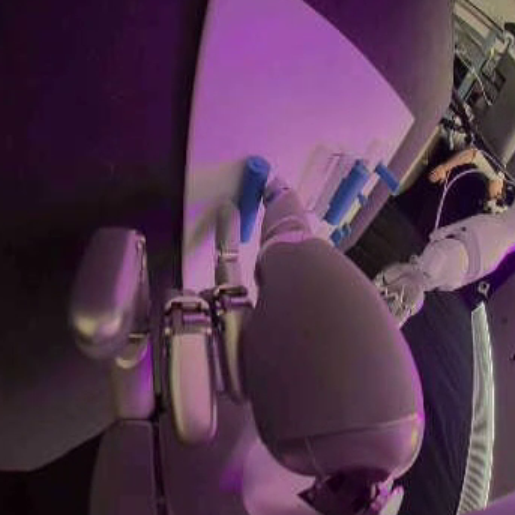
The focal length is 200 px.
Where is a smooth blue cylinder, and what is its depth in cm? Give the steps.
Location: (350, 186)
Edge pixels: (327, 221), (365, 165)
Apparent size = √((365 − 327)² + (221 − 165)²) = 68 px
Physical size ≈ 6.2 cm
Depth = focal length × physical size / apparent size = 200 × 6.2 / 68 = 18.2 cm
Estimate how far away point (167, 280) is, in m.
0.143
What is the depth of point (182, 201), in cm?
10.9
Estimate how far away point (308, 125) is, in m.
0.125
